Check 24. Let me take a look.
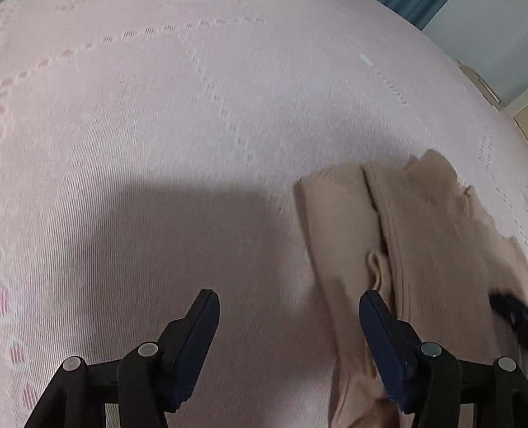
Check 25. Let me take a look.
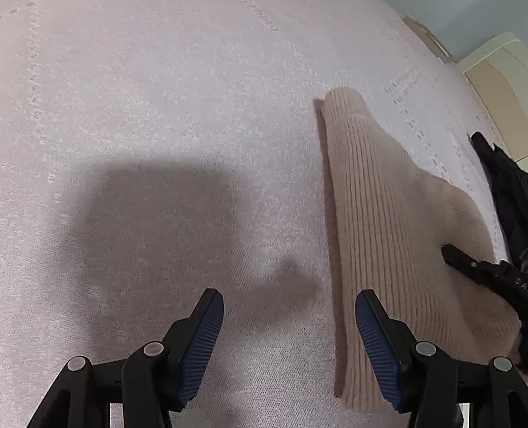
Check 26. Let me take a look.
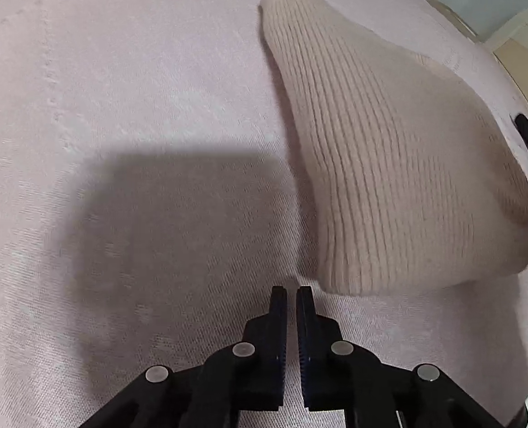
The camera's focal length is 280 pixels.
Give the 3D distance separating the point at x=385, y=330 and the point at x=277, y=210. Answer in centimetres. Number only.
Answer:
8.8
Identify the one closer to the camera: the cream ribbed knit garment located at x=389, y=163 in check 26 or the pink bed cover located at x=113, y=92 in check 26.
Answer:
cream ribbed knit garment
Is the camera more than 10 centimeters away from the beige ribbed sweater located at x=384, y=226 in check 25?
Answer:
yes
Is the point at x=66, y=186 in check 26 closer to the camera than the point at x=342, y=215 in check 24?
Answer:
yes
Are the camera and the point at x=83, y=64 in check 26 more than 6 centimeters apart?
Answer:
yes
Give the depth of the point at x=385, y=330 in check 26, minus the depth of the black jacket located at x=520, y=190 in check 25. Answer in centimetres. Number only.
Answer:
-34.7
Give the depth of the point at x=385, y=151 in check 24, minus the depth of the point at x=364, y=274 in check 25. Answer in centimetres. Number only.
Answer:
8.0
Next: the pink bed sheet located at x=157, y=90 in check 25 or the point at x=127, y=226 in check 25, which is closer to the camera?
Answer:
point at x=127, y=226 in check 25
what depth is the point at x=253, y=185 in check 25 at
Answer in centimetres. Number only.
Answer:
20.0
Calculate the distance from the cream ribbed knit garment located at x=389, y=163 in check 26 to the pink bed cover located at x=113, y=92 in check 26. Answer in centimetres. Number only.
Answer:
16.0
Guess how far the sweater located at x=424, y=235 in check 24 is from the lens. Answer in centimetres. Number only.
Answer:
19.0
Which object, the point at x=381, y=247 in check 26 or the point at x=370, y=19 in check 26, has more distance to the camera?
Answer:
point at x=370, y=19 in check 26
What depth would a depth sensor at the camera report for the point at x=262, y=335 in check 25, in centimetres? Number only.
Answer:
16.1
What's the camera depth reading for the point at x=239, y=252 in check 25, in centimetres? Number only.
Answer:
17.6
